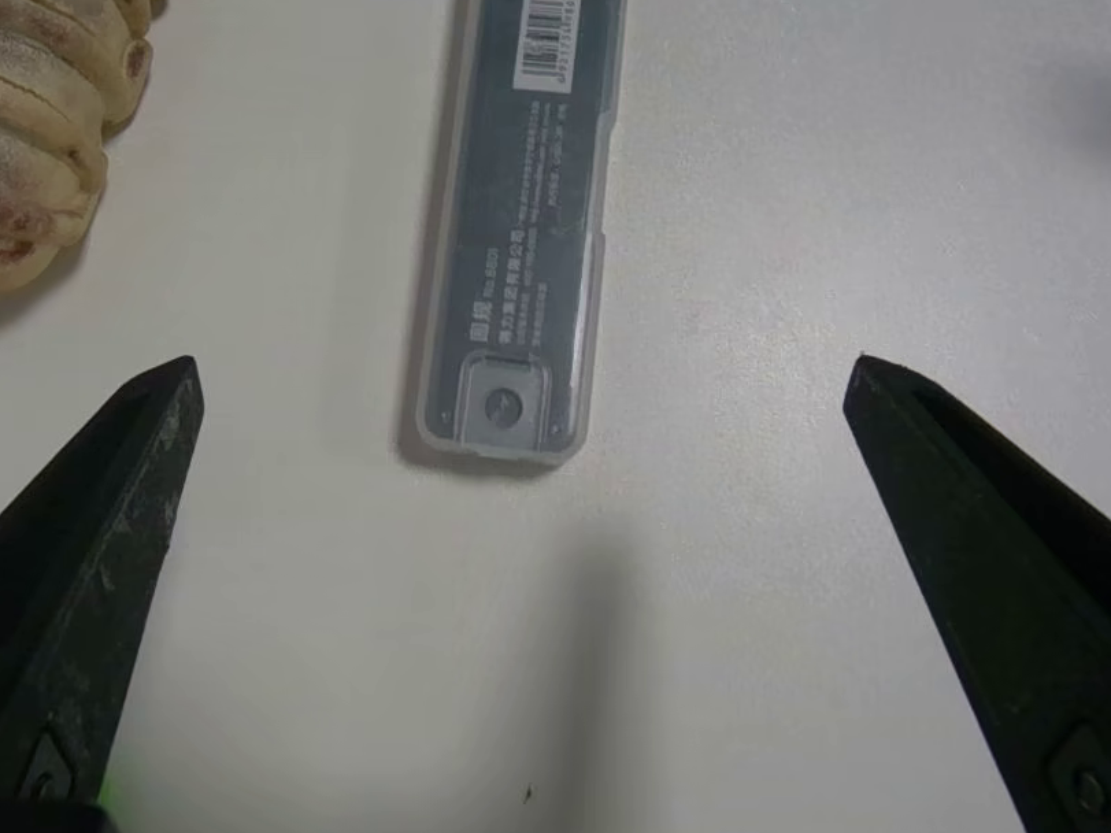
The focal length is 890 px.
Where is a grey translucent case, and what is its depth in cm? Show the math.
Position in the image: (521, 193)
Edges: (446, 183), (603, 197)
Size in the image = √((603 − 446)² + (197 − 183)²) = 158 px
True size ≈ 3.4 cm
Depth = focal length × true size ÷ size in the image = 890 × 3.4 ÷ 158 = 19.2 cm
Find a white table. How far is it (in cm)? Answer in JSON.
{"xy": [877, 180], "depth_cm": 20.3}
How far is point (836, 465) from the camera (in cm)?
19.1
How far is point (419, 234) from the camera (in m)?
0.204
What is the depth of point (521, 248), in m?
0.186
